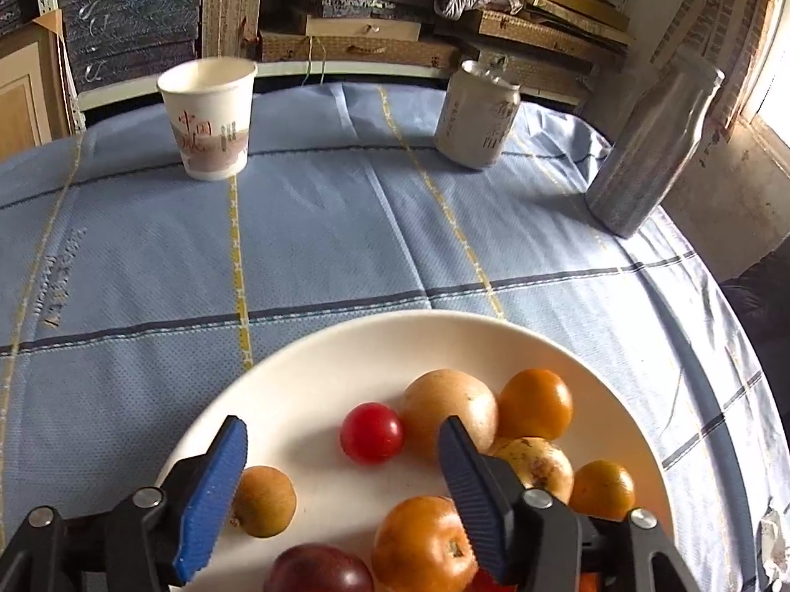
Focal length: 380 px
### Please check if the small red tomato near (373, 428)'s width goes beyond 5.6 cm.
No

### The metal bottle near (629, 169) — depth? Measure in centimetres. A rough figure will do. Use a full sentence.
The estimated depth of the metal bottle near (629, 169) from the camera is 26 cm.

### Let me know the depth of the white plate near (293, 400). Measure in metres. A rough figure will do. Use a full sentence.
Relative to the camera, the white plate near (293, 400) sits at a depth of 0.16 m.

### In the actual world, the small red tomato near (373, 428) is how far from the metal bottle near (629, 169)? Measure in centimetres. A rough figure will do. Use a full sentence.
Taking depth into account, the small red tomato near (373, 428) and the metal bottle near (629, 169) are 33 cm apart.

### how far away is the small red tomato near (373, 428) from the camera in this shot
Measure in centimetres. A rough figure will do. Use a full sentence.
Seen from the camera, the small red tomato near (373, 428) lies at a depth of 15 cm.

